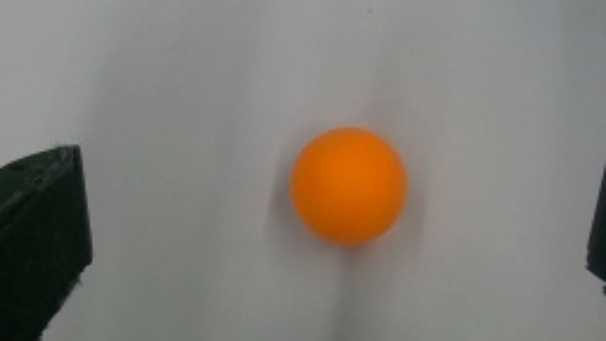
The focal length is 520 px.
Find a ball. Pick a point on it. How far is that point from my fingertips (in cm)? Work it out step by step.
Where the fingertips would meet: pixel (337, 164), depth: about 11.4 cm
Ball: pixel (349, 188), depth: about 16.3 cm
Ahead = object depth - fingertip depth = 16.3 - 11.4 = 4.9 cm
Right of the fingertips: about 0.8 cm
Down from the fingertips: about 1.1 cm
Distance = sqrt(ahead^2 + right^2 + down^2) = sqrt(4.9^2 + 0.8^2 + 1.1^2) = 5.1 cm
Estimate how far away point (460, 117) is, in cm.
20.1
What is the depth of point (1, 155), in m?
0.23
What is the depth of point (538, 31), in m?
0.20
